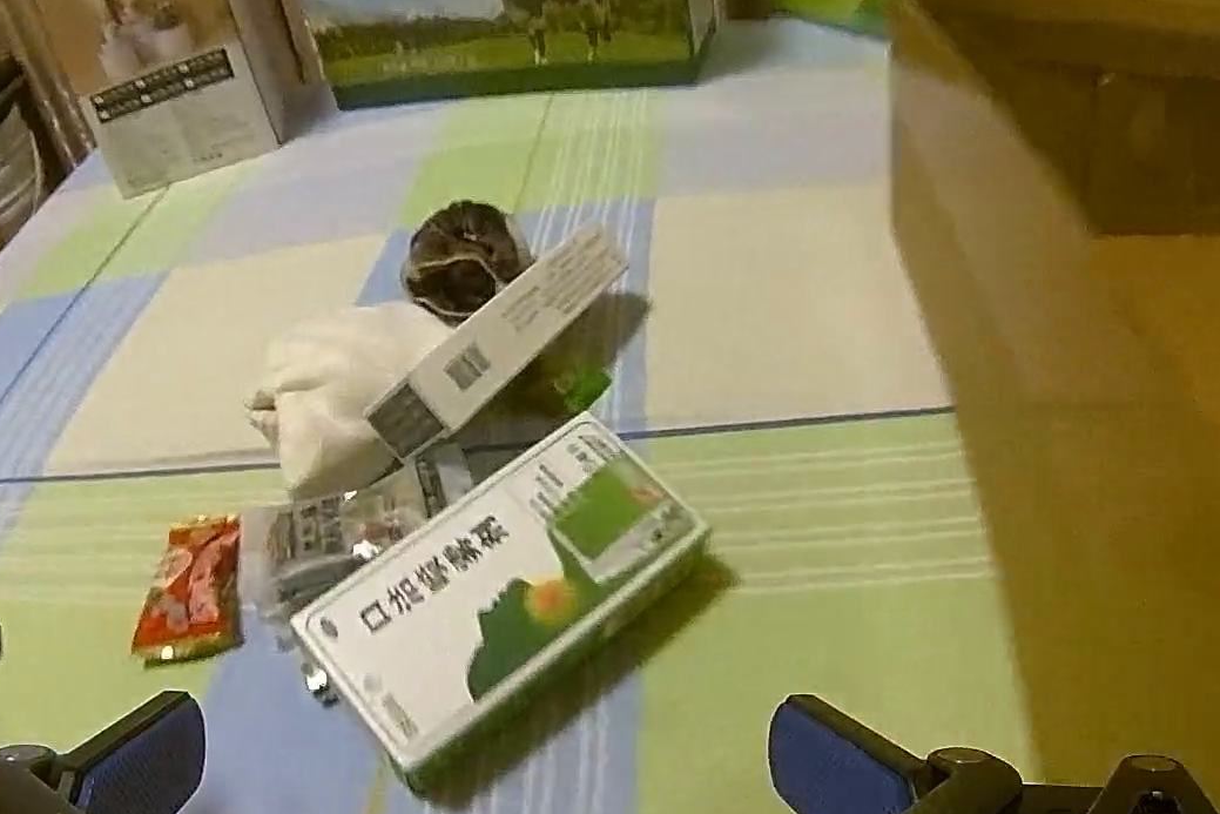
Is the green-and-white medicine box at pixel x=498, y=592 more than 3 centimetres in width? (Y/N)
Y
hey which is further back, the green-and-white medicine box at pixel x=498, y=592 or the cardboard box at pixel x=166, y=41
Checking the green-and-white medicine box at pixel x=498, y=592 against the cardboard box at pixel x=166, y=41, the farther from the camera turns out to be the cardboard box.
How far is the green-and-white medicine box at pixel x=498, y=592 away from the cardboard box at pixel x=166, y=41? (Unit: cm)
In the real scene, the green-and-white medicine box at pixel x=498, y=592 and the cardboard box at pixel x=166, y=41 are separated by 49.1 centimetres, point to point.
